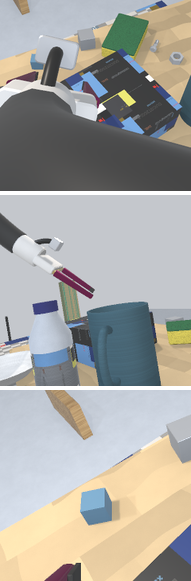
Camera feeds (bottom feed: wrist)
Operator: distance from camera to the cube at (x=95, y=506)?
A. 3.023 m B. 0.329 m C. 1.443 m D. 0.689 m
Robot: B. 0.329 m
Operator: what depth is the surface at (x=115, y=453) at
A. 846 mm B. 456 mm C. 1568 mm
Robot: C. 1568 mm
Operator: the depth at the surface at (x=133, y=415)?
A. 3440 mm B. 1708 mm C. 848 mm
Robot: B. 1708 mm
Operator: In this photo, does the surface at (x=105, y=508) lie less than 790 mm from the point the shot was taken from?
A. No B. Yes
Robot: B. Yes
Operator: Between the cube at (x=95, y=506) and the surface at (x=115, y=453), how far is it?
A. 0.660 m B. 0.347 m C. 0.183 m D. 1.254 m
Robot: D. 1.254 m
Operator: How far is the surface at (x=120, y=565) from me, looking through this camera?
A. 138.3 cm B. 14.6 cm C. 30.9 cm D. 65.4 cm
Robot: C. 30.9 cm
